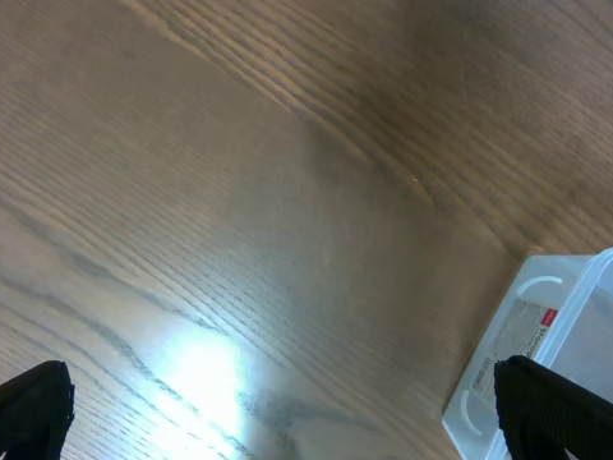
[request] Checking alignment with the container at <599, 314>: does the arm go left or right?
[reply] right
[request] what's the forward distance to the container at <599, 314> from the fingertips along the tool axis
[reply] 20.9 centimetres
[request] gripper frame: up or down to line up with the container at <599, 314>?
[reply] down
